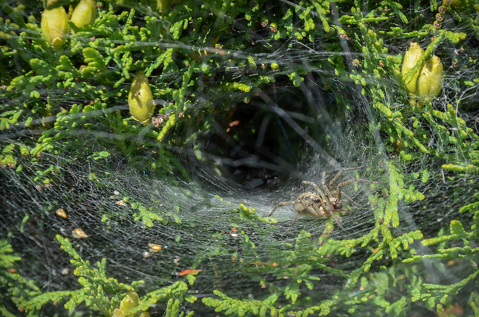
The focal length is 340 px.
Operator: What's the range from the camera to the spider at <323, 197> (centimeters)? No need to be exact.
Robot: 9 centimeters.
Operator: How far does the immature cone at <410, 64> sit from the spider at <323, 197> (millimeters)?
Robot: 39 millimeters.
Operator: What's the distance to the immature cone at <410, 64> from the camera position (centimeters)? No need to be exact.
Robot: 7 centimeters.
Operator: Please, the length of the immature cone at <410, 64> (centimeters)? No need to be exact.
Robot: 1 centimeter.
